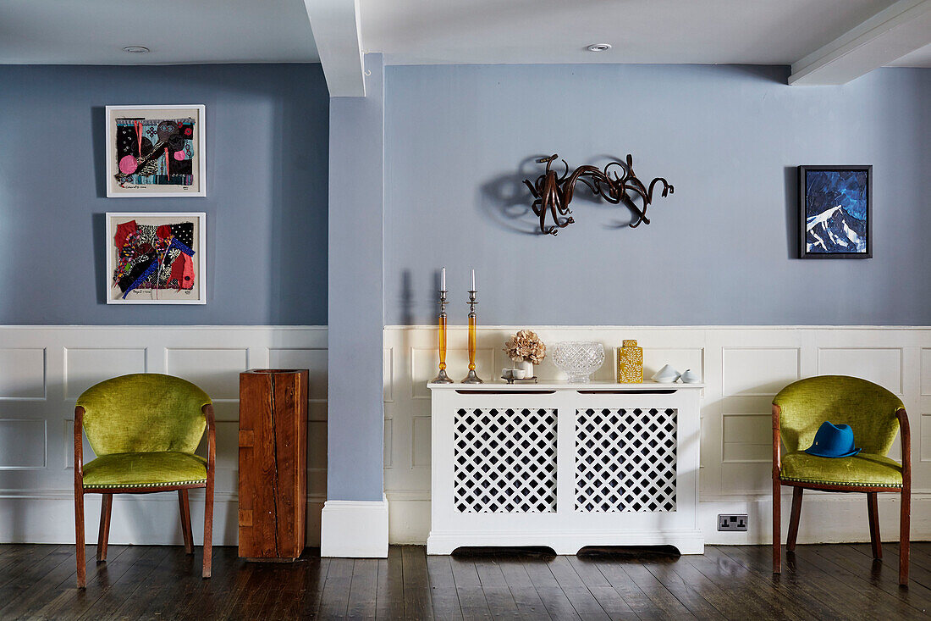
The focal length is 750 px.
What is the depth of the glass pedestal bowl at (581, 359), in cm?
359.4
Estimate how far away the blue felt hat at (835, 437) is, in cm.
329.9
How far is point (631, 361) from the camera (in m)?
3.648
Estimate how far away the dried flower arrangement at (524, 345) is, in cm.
358.0
